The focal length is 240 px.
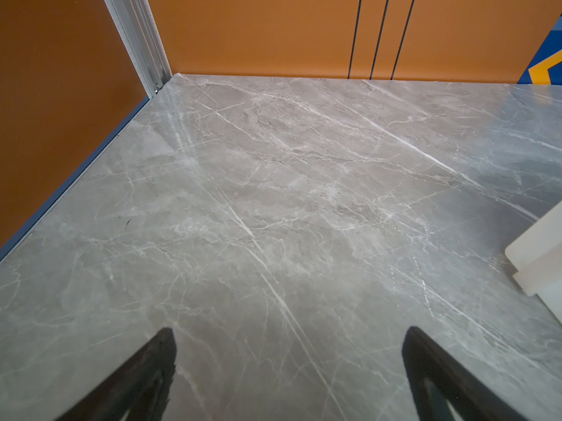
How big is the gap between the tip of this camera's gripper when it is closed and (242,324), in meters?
0.069

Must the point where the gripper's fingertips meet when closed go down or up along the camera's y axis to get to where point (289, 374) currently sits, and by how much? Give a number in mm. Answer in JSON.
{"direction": "down", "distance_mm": 39}

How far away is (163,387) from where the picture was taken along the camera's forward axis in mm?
88

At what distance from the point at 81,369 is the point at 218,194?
0.142 metres

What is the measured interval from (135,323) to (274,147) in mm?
194

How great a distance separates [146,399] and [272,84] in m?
0.376

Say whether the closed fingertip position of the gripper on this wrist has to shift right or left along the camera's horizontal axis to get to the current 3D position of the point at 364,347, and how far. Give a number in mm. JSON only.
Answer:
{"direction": "right", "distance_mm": 45}

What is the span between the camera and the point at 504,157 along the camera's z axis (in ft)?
0.778

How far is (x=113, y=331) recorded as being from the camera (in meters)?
0.157

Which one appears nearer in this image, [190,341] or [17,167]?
[190,341]

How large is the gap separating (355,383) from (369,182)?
0.513 ft

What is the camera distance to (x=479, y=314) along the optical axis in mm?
147

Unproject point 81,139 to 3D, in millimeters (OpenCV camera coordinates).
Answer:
(-250, -84, 311)

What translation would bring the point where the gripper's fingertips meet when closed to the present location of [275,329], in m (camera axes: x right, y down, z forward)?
(-0.008, 0.022, 0.055)

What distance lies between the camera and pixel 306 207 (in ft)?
0.692

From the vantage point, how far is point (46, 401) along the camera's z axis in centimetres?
13.7

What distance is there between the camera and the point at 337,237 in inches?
7.48

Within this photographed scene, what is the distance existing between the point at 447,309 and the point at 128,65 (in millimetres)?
499

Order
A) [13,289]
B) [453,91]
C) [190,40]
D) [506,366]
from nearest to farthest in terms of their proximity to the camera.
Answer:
[506,366] < [13,289] < [453,91] < [190,40]

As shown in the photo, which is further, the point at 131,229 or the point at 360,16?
the point at 360,16

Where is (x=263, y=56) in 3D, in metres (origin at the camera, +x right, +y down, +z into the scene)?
(-0.029, -0.249, 0.406)

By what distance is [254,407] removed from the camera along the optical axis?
5.06 inches

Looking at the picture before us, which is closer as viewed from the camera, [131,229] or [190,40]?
[131,229]

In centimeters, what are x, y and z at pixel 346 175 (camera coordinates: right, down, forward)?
(6.6, -3.3, 23.3)

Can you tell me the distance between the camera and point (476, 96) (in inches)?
12.46

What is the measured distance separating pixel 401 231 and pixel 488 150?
161 millimetres

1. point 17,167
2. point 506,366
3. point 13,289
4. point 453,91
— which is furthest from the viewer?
point 453,91
